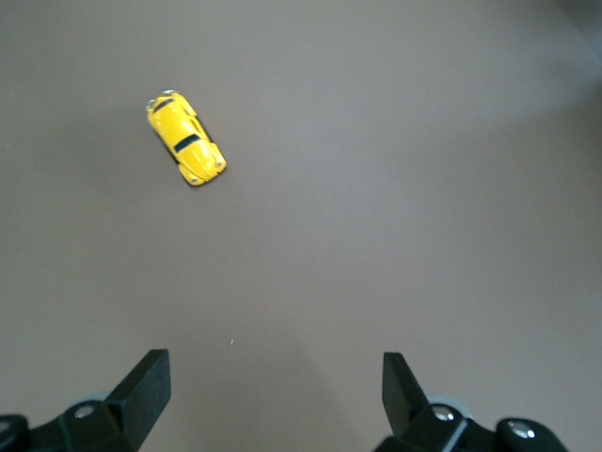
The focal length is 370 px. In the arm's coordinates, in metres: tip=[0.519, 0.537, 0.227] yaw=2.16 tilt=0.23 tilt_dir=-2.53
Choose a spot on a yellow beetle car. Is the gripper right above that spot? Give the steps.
Yellow beetle car: at (174, 121)
Where the gripper would land: (293, 306)
Offset right in the image ≈ -0.120 m
Offset up in the image ≈ 0.196 m
Image right, in the arm's axes = (cos(yaw), sin(yaw)) = (cos(2.16), sin(2.16)) = (-0.556, 0.831)
Image up, in the arm's axes = (-sin(yaw), cos(yaw)) = (-0.831, -0.556)
Move = offset right * image right + offset up * image up = -0.120 * (-0.556, 0.831) + 0.196 * (-0.831, -0.556) = (-0.096, -0.209) m
Target = tip + move = (0.519, 0.537) + (-0.096, -0.209) = (0.423, 0.328) m
Length of the move = sqrt((-0.096)^2 + (-0.209)^2) = 0.230 m
Lined up (within 0.02 m)? 0.230 >= 0.02, so no
